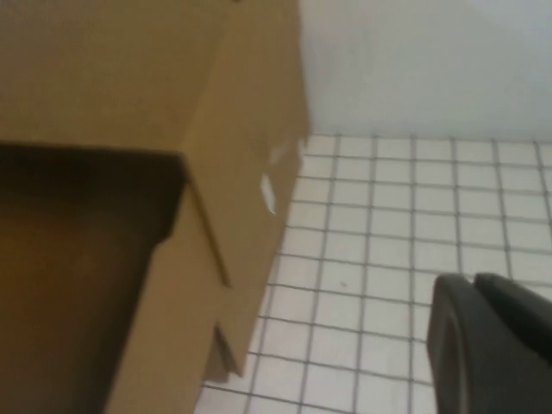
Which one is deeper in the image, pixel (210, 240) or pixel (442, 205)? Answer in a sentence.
Ranking pixel (442, 205) and pixel (210, 240) by depth, the farther comes out as pixel (442, 205).
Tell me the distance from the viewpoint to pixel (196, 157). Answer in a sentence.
From where the picture was taken, pixel (196, 157) is about 34.5 centimetres away.
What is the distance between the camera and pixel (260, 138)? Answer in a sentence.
Pixel (260, 138) lies at roughly 46.3 centimetres from the camera.
